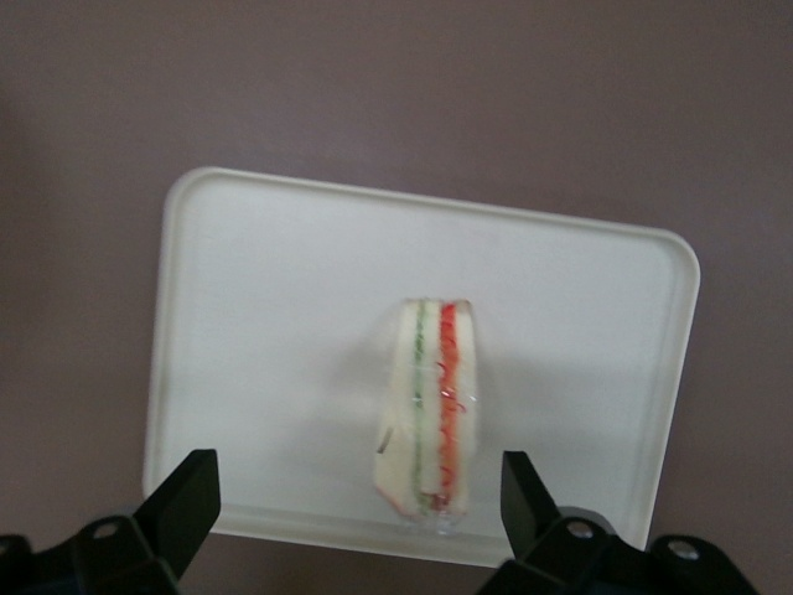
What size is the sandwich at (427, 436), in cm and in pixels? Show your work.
Actual size: about 14.8 cm
Edges: (416, 518), (446, 301)
Size in the image = sqrt((446 - 416)^2 + (518 - 301)^2) = 219 px
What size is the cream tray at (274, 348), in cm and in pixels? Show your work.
Actual size: about 39.0 cm
Edges: (153, 341), (671, 413)
Size in the image = sqrt((671 - 153)^2 + (413 - 341)^2) = 523 px
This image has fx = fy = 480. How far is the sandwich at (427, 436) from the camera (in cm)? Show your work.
Depth = focal length * actual size / size in the image = 480 * 14.8 / 219 = 32.4 cm
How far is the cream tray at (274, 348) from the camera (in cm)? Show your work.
Depth = focal length * actual size / size in the image = 480 * 39.0 / 523 = 35.8 cm
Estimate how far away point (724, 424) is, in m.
0.36
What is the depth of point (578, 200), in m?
0.34
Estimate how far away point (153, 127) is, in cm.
34.0
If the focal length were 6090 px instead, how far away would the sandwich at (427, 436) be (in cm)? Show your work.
Depth = focal length * actual size / size in the image = 6090 * 14.8 / 219 = 411.6 cm
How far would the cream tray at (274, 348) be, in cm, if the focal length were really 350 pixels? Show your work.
Depth = focal length * actual size / size in the image = 350 * 39.0 / 523 = 26.1 cm
